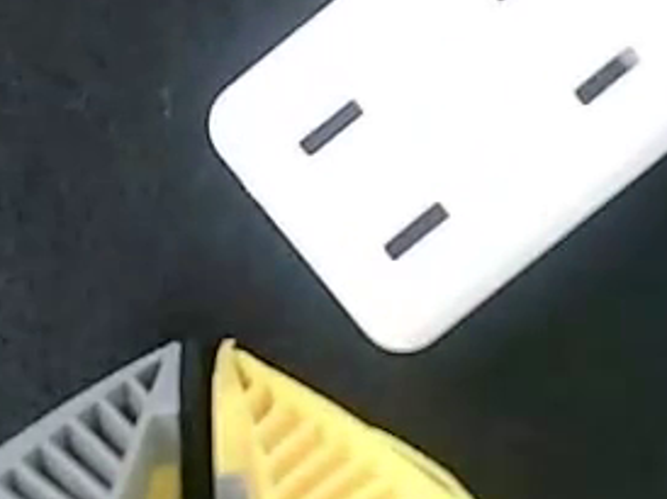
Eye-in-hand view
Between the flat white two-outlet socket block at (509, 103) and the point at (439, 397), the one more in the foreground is the flat white two-outlet socket block at (509, 103).
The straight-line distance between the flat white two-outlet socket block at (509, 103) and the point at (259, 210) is 3 centimetres.
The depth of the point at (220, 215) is 12 centimetres.
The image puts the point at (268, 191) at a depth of 10 centimetres.
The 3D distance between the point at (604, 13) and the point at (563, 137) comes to 1 centimetre.
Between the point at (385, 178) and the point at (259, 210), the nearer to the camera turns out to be the point at (385, 178).
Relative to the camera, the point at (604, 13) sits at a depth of 10 centimetres.
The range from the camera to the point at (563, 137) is 10 centimetres.
